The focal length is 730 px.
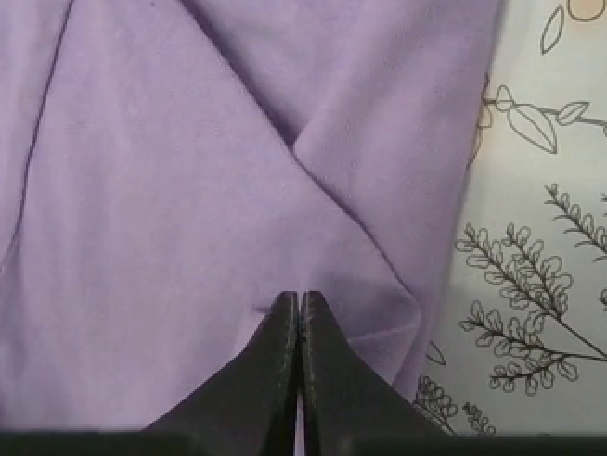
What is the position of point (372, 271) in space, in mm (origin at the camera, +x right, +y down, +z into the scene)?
(15, 9, 156)

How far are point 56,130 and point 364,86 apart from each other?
108 mm

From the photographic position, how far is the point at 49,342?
0.750 feet

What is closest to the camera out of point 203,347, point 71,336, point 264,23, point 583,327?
point 583,327

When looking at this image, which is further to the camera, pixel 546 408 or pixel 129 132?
pixel 129 132

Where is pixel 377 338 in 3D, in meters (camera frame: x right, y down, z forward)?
(0.016, 0.024, 0.158)

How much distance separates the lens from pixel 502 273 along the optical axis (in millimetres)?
147

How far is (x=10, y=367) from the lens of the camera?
0.778 feet

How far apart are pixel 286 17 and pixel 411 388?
87 mm

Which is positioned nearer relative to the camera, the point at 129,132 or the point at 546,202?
the point at 546,202

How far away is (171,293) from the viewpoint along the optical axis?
0.193m

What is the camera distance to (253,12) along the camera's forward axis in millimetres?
168

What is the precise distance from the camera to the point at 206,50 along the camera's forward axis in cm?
17.4

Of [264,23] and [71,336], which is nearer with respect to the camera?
[264,23]

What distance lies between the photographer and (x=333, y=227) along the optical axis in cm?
15.8

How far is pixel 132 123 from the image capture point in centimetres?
19.1

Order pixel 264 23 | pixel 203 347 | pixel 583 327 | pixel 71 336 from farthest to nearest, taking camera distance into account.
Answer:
1. pixel 71 336
2. pixel 203 347
3. pixel 264 23
4. pixel 583 327

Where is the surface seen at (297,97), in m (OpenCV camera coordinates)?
(-0.001, -0.030, 0.167)

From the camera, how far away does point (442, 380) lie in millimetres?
157

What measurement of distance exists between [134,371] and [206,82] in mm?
85

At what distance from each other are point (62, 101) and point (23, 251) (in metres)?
0.052
